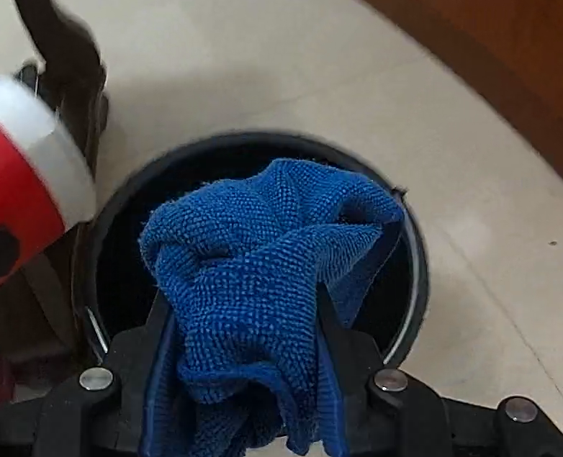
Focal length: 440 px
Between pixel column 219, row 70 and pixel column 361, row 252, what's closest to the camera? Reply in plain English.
Pixel column 361, row 252 is nearer the lens.
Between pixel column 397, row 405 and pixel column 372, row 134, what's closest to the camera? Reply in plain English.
Pixel column 397, row 405 is nearer the lens.
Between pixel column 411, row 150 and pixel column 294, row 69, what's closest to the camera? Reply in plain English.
Pixel column 411, row 150 is nearer the lens.
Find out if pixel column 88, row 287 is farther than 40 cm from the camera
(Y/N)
N.
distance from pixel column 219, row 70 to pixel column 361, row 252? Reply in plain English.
About 73.8 cm, straight-line.
